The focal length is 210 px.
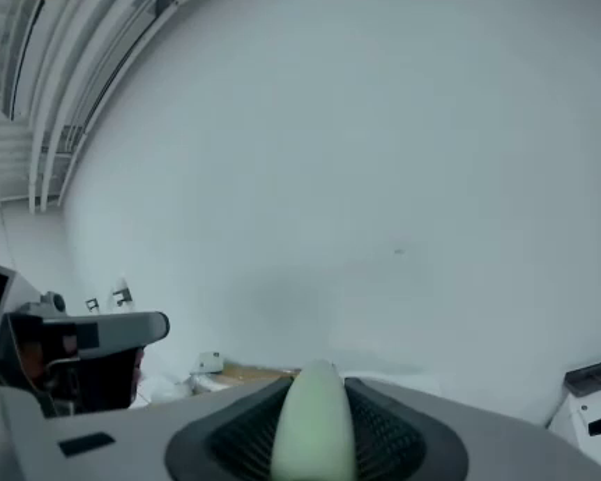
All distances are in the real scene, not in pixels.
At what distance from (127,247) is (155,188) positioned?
522 millimetres

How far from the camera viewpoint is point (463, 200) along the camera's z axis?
0.46m

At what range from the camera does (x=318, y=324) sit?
2.146 feet

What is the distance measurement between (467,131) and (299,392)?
0.67 metres

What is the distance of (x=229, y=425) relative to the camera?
0.183ft

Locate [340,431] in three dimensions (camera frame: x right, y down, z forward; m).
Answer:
(0.016, 0.082, 0.067)

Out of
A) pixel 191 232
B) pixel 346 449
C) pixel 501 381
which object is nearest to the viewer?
pixel 346 449

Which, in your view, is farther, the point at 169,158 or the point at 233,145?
the point at 169,158

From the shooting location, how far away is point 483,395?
16.38 inches

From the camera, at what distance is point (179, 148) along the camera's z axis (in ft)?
2.91

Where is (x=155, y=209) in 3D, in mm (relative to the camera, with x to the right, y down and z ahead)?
(-741, -178, 1000)

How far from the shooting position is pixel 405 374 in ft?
1.75

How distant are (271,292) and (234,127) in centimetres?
61.1

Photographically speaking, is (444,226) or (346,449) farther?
(444,226)

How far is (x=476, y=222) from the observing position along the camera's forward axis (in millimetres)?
444

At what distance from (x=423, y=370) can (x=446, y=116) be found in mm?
742

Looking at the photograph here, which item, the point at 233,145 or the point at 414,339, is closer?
the point at 414,339

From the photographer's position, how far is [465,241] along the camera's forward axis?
45.9 cm

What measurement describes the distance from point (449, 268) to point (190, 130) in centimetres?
109.4

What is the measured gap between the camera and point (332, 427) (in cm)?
6.8

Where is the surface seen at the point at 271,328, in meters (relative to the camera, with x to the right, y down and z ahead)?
(-0.114, 0.323, 0.738)

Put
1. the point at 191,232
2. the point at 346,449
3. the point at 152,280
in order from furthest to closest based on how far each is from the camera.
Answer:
the point at 152,280
the point at 191,232
the point at 346,449

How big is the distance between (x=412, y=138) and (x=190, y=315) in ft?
3.74
